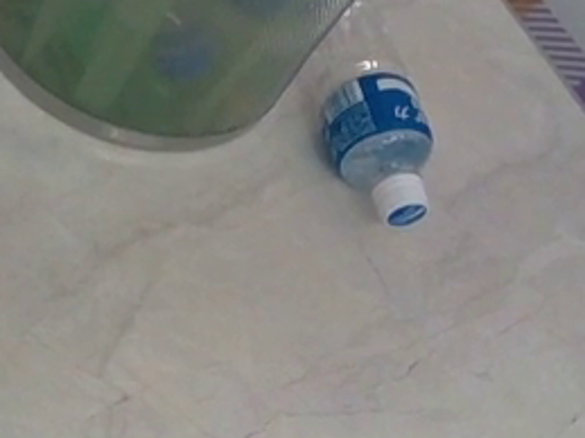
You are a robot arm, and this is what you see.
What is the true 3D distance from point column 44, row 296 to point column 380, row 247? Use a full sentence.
The distance separating point column 44, row 296 and point column 380, row 247 is roughly 219 millimetres.
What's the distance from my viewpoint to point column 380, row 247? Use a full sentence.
Along the camera's viewing axis, point column 380, row 247 is 567 millimetres out.
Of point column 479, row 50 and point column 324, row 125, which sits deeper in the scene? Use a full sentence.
Comparing how far point column 479, row 50 and point column 324, row 125 are from the camera, the farther is point column 479, row 50.
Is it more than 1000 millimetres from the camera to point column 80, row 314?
No.
